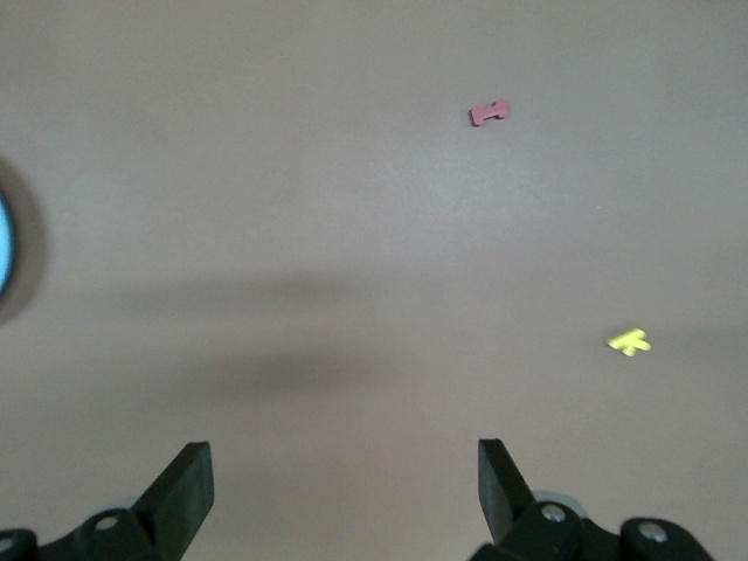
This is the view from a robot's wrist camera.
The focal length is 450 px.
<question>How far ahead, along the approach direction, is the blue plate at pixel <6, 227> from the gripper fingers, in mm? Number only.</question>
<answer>273</answer>
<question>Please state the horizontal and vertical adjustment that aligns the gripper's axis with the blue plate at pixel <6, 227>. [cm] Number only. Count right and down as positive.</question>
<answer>[-33.6, -8.1]</answer>
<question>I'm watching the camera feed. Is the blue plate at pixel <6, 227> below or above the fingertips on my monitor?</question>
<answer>above</answer>
